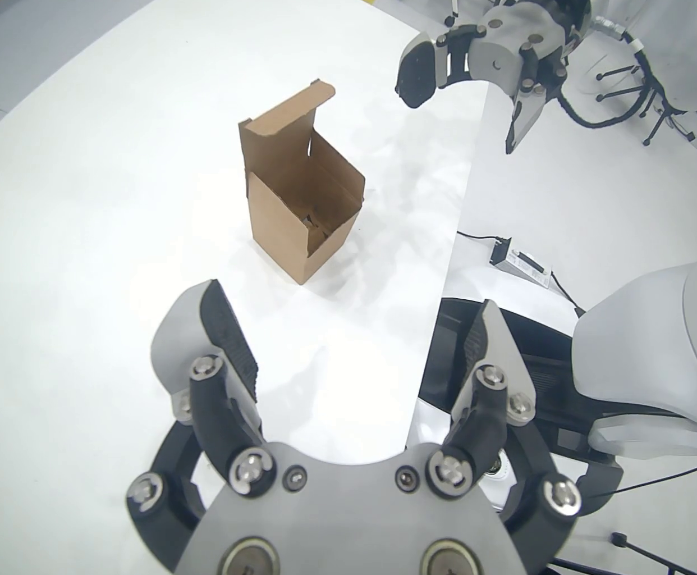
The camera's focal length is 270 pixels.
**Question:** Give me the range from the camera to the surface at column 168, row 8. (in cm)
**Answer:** Approximately 39.0 centimeters.

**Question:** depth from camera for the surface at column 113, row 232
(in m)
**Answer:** About 0.271 meters from the camera.

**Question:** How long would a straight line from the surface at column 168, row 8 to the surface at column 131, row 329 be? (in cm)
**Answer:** Close to 51.0 centimeters.

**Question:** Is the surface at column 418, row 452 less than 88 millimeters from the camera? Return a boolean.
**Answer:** true

